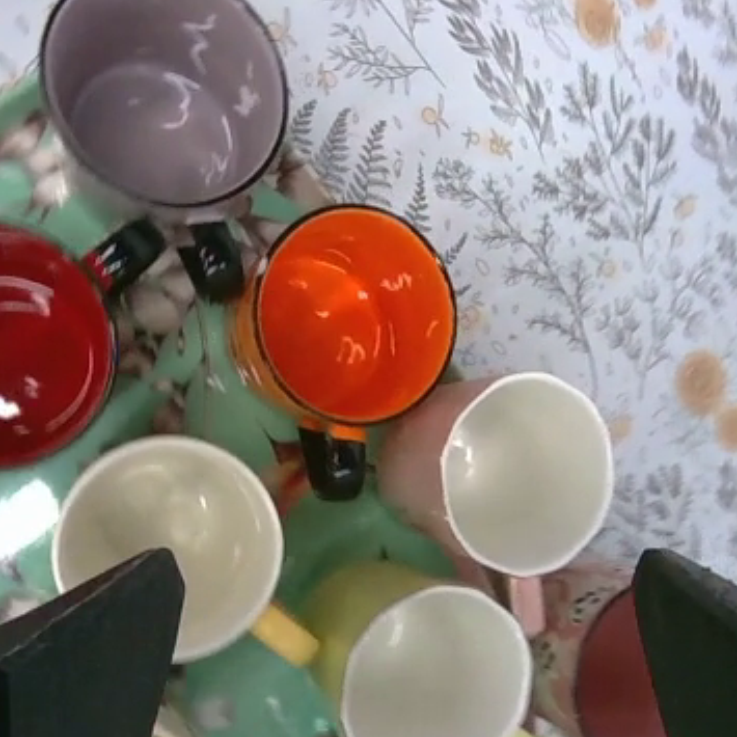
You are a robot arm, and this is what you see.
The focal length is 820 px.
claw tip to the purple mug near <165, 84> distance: 30 centimeters
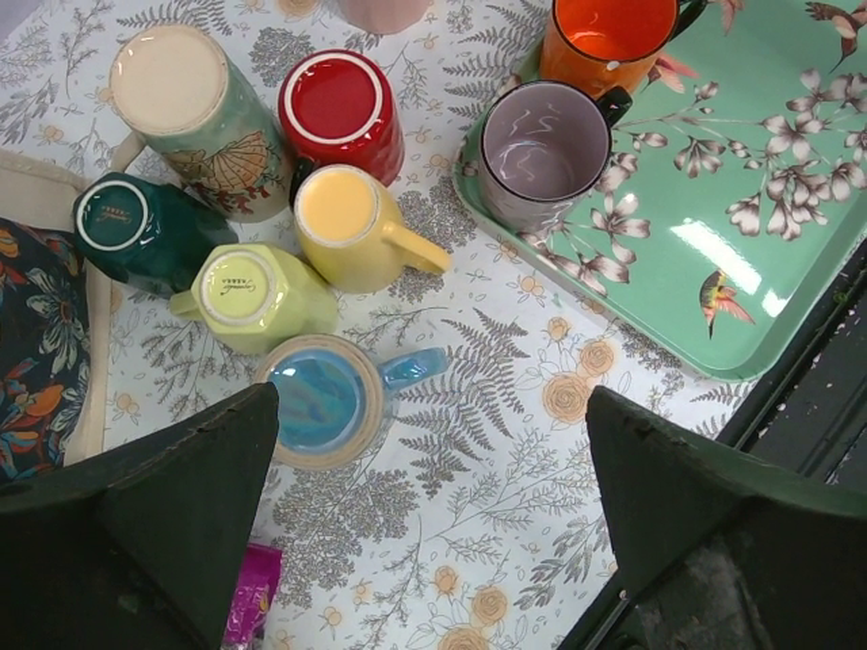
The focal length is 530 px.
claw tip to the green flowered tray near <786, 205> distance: 43 centimeters
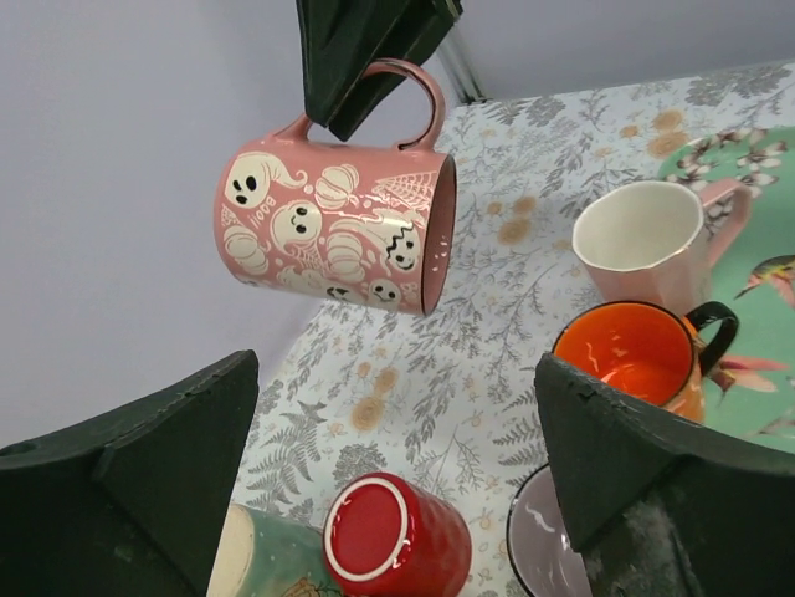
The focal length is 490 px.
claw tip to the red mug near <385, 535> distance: 23 centimeters
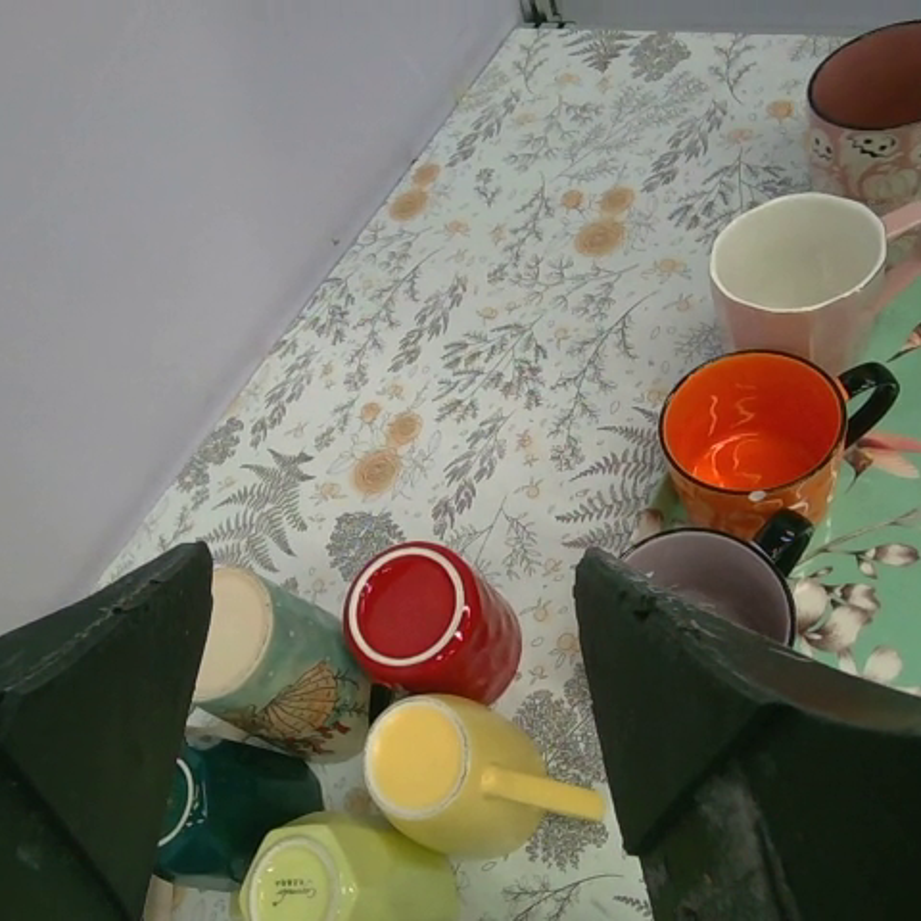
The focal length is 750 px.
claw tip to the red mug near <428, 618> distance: 27 centimeters
